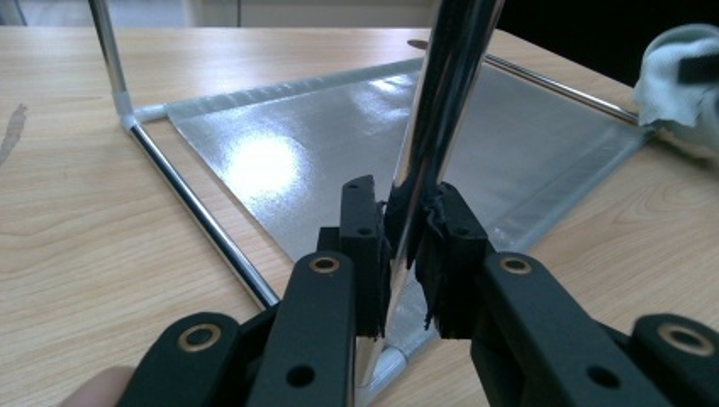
Pick the nearer of the point at <116, 182> and the point at <85, 324>. -> point at <85, 324>
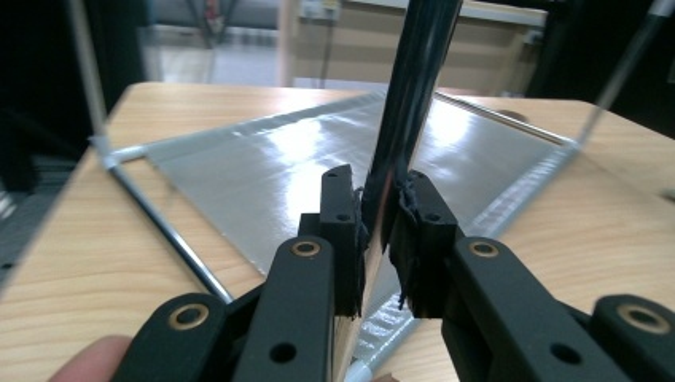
Pick the nearer of the point at <522, 239> and the point at <99, 42>. -> point at <522, 239>
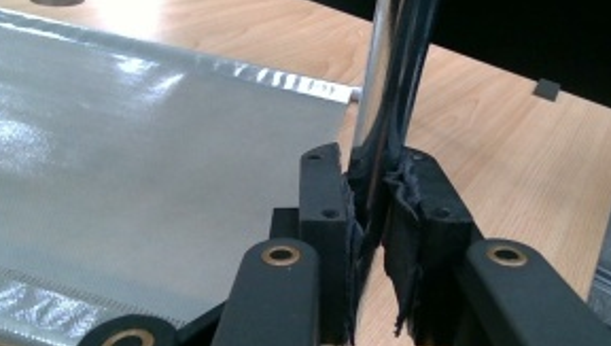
Pick the nearer of the point at <478, 9> and the point at <402, 92>. -> point at <402, 92>
